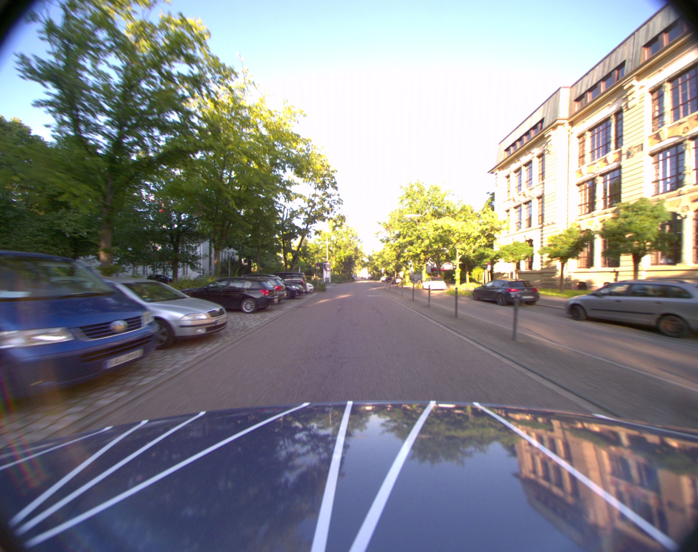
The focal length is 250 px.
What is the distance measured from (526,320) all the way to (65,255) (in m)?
38.0

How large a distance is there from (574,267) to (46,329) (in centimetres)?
3237

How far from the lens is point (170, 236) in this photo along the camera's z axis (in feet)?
65.1

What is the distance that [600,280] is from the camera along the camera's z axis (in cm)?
2075

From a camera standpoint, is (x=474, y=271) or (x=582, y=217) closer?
(x=582, y=217)

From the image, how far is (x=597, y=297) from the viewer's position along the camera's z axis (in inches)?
326

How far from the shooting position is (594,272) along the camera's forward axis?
70.0 feet

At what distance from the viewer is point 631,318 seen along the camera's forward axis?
23.8ft

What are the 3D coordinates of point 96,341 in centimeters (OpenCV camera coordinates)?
(-333, 82, 322)

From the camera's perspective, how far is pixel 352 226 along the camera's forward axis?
58057 mm

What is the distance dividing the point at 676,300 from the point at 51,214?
48.3 metres

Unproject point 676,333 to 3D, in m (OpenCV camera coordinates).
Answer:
(8.46, 1.42, 6.36)

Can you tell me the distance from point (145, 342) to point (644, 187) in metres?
29.1

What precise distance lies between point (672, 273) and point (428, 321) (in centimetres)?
2009

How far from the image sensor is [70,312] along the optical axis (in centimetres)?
326

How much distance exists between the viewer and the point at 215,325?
5667 millimetres

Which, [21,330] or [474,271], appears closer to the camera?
[21,330]

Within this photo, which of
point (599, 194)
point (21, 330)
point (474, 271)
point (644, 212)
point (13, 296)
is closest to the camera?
point (21, 330)

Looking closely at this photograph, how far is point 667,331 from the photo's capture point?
6.50 m

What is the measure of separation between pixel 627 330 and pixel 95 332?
12.7 metres

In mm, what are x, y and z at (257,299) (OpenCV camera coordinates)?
(-3708, 832, 9724)

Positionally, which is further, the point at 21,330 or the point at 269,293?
the point at 269,293

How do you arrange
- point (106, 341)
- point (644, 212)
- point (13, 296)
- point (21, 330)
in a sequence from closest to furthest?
point (21, 330) → point (106, 341) → point (13, 296) → point (644, 212)
